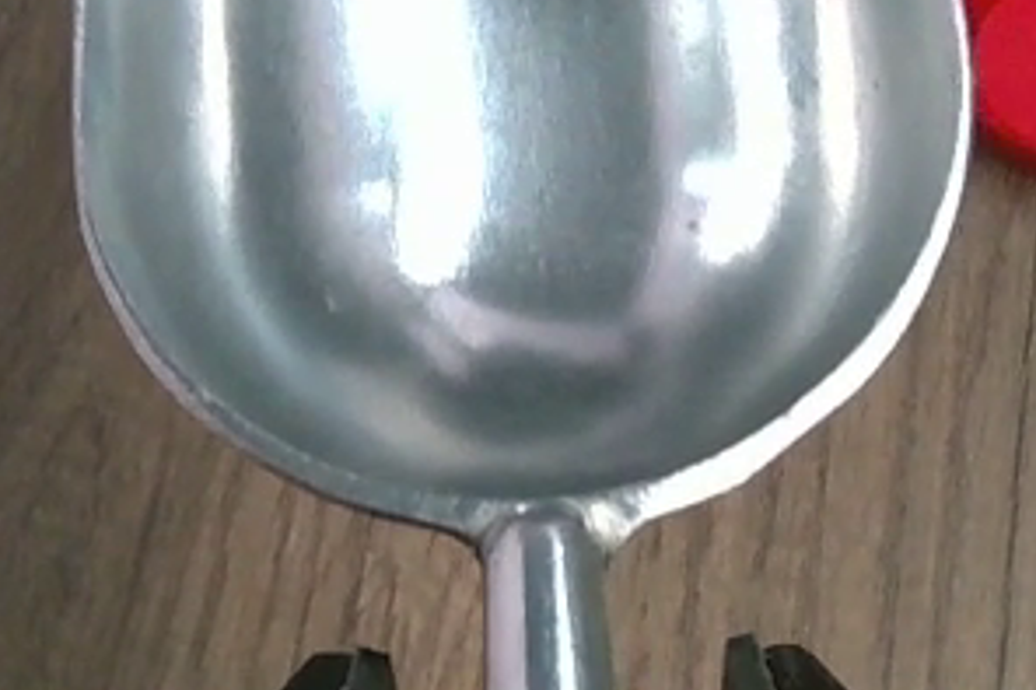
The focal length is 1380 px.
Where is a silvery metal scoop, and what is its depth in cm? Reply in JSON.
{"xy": [519, 85], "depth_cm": 13.0}
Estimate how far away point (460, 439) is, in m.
0.108
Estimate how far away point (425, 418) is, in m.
0.111
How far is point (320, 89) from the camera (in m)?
0.128
